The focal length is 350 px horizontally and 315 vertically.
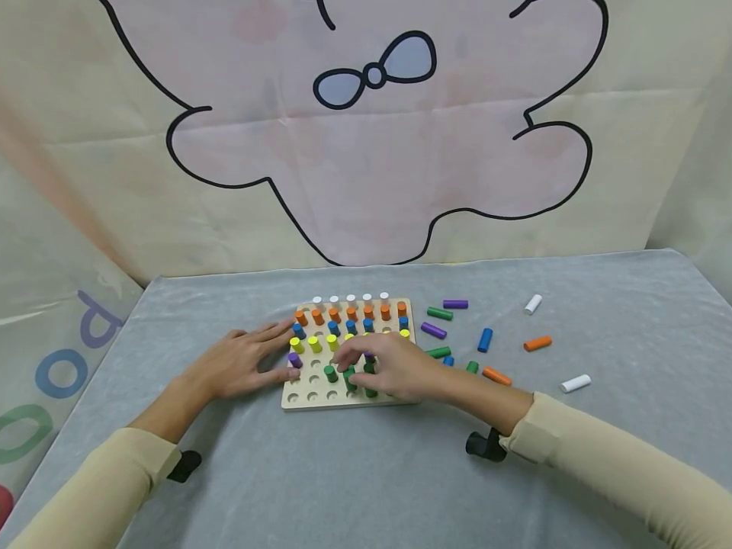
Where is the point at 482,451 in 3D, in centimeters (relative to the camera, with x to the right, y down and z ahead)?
(12.6, 21.2, 37.1)

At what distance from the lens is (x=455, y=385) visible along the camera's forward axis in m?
0.354

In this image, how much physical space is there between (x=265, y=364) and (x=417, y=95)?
0.466m

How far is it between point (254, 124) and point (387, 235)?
0.272 m

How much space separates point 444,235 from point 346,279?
19.7cm

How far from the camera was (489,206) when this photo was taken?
0.577m

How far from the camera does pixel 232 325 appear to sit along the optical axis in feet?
1.984

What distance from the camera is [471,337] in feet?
1.745

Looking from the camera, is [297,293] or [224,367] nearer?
[224,367]

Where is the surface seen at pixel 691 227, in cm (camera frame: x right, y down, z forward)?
(58.1, -9.2, 58.9)

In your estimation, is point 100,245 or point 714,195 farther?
point 100,245

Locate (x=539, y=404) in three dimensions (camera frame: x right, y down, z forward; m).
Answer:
(0.163, 0.135, 0.319)

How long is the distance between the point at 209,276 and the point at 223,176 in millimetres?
238

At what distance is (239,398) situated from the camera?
0.503 metres

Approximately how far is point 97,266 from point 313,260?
339mm

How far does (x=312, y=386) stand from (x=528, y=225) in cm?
46.1

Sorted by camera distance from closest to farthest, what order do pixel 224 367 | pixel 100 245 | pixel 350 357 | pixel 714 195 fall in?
pixel 350 357 < pixel 224 367 < pixel 714 195 < pixel 100 245

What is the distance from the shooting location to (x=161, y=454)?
0.365 m

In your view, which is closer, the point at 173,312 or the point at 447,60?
the point at 447,60

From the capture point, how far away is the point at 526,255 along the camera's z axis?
25.50 inches

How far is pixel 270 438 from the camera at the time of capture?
466 millimetres

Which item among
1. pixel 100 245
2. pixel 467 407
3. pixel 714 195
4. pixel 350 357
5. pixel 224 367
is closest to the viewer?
pixel 467 407

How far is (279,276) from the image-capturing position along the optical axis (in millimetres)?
680
